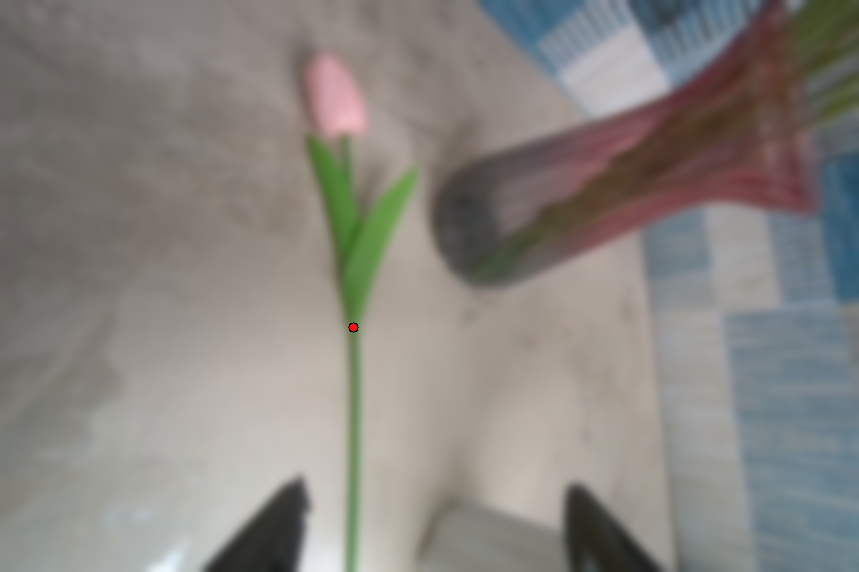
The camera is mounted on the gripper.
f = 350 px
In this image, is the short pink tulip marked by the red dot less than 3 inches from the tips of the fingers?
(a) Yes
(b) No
b

